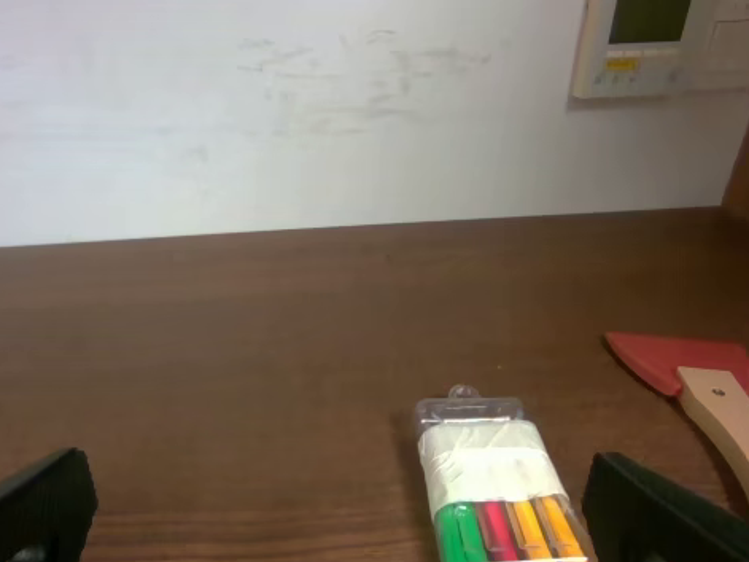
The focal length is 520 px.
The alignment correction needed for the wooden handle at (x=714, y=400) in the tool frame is 24.3 cm right and 13.2 cm down.
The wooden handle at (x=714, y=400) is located 34.0 cm from the end effector's fingertips.
